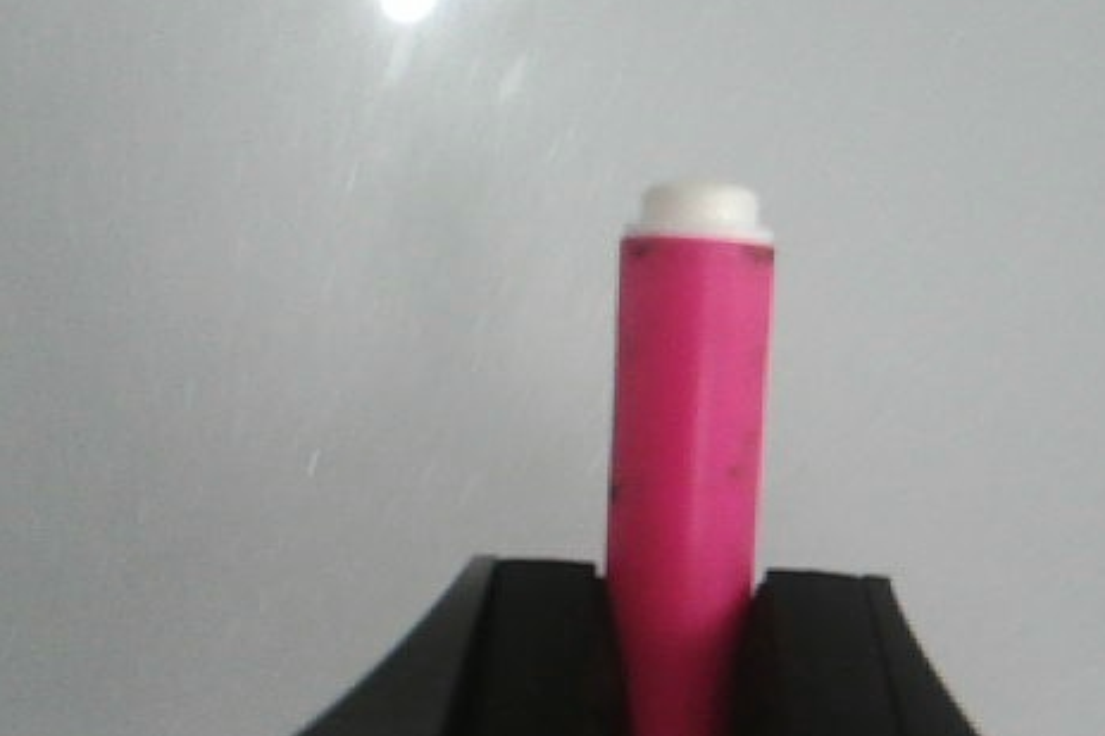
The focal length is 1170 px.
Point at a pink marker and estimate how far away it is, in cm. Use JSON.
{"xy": [696, 258], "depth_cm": 10.2}
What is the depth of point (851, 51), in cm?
19.1
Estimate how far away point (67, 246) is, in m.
0.184
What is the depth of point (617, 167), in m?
0.188
